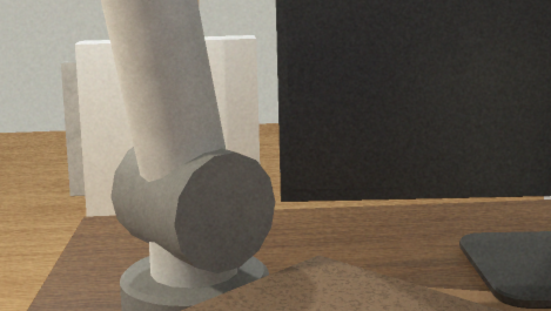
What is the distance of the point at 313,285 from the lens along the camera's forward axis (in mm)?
577

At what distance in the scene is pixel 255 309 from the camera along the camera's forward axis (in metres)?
0.539

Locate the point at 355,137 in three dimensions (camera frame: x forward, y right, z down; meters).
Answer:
(0.710, 0.072, -0.016)

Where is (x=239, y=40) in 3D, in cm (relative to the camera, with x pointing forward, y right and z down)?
(221.0, -10.4, -32.8)

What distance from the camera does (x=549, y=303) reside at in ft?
2.167

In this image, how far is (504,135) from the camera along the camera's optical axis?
0.711 metres

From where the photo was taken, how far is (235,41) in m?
2.211

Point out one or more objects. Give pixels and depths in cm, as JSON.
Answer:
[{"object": "monitor", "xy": [501, 18], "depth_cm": 68.7}]

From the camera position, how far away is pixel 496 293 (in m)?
0.680

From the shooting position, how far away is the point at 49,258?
2.659 metres

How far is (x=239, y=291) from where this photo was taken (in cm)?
56.9
